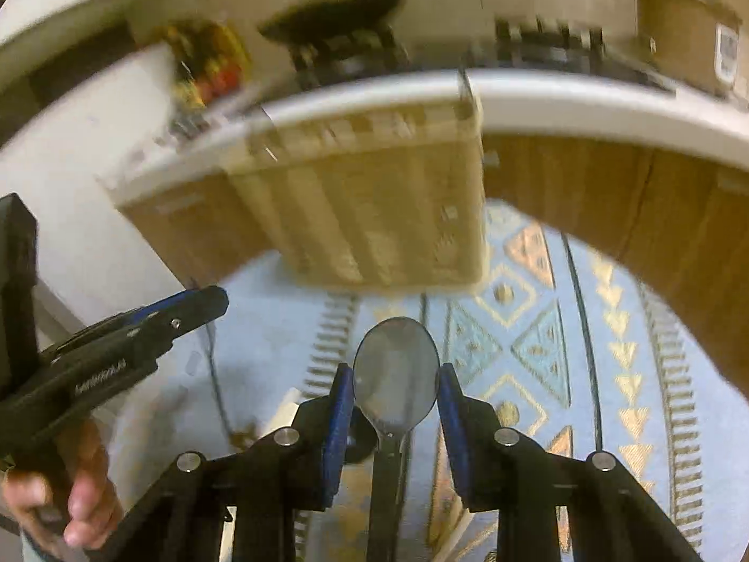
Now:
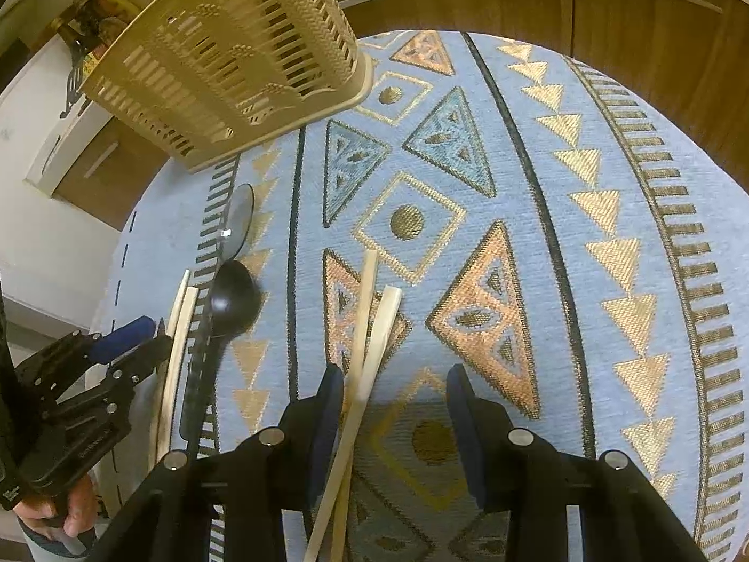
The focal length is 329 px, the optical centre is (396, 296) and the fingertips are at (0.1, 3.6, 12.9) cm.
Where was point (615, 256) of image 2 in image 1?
[635, 455]
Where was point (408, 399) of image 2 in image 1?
[487, 535]
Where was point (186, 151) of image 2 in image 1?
[306, 270]
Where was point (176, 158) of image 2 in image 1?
[286, 265]
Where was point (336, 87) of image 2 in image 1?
[465, 277]
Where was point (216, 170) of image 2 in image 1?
[329, 298]
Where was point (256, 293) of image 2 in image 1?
[371, 433]
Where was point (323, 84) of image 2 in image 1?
[456, 273]
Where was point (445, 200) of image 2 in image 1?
[535, 404]
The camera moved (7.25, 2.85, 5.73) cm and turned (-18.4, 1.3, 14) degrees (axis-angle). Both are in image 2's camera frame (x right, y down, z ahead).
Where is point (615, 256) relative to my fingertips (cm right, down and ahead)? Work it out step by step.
Same point in image 1: (635, 455)
Lens distortion: too large to triangulate
Depth by eye: about 12.1 cm
Right of the camera: about 9.6 cm
Down from the camera: about -1.8 cm
From the fingertips = (right, down, depth) - fingertips = (9.6, -1.8, 12.1) - (0.1, 3.6, 12.9) = (9.5, -5.4, -0.8) cm
Between the fingers? no
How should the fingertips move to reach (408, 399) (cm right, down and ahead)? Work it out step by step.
Same point in image 1: (487, 535)
Lens distortion: too large to triangulate
Depth by eye: about 13.4 cm
Right of the camera = (x - centre x) * depth / focal length = (408 - 396) * 13.4 / 329 = 0.5 cm
Down from the camera = (y - centre y) * depth / focal length = (399 - 296) * 13.4 / 329 = 4.2 cm
From the fingertips = (right, down, depth) - fingertips = (0.5, 4.2, 13.4) - (0.1, 3.6, 12.9) = (0.4, 0.6, 0.5) cm
Between the fingers? yes
